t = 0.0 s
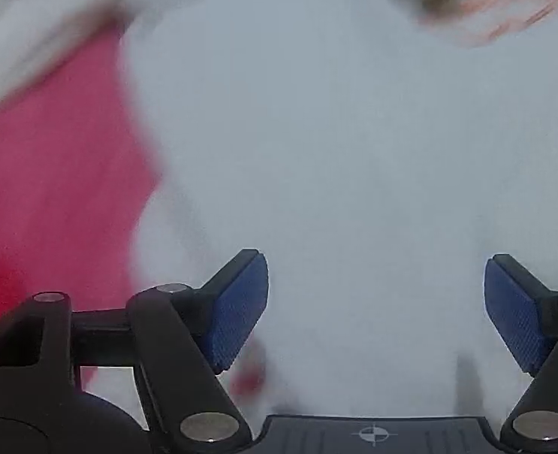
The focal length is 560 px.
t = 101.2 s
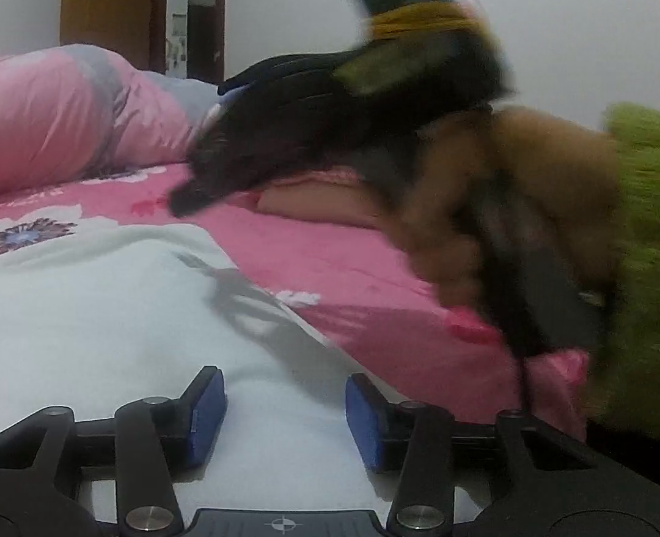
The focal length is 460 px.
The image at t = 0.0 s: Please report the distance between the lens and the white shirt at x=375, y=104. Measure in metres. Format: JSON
{"result_m": 0.271}
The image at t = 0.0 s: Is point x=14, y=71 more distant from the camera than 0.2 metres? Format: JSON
{"result": true}
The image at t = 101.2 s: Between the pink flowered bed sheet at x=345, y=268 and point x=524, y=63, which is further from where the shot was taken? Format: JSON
{"result": "point x=524, y=63"}
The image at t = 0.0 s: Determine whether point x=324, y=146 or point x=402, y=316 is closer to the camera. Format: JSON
{"result": "point x=402, y=316"}
